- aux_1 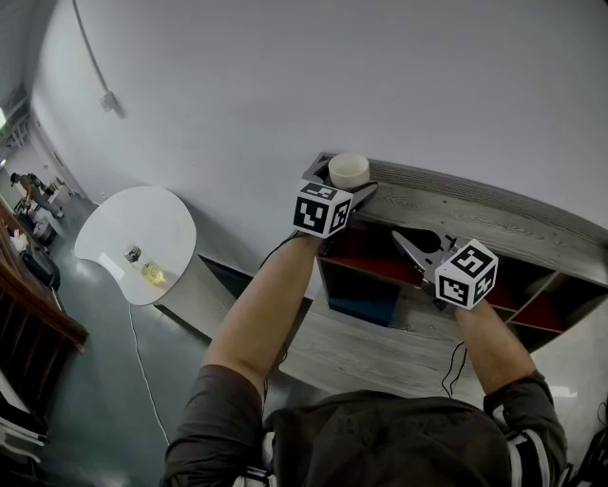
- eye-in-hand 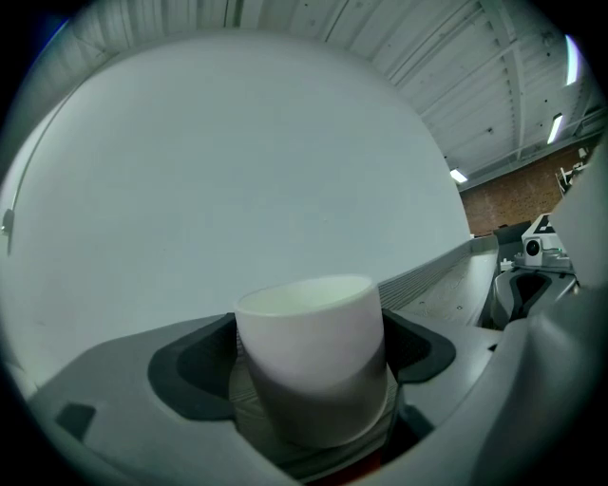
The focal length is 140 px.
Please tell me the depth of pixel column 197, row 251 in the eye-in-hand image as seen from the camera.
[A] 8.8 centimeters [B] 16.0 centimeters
[B]
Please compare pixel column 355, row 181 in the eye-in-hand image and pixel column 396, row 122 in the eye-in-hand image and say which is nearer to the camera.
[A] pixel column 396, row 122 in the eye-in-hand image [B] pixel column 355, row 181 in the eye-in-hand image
[B]
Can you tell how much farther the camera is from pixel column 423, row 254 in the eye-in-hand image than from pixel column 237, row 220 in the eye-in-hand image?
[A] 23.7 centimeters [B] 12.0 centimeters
[B]
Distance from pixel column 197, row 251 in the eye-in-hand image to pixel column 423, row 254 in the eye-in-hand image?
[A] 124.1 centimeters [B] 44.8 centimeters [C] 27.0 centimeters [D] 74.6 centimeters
[B]
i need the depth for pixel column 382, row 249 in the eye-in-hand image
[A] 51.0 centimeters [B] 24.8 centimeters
[B]
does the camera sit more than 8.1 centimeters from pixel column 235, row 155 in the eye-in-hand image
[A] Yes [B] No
[A]
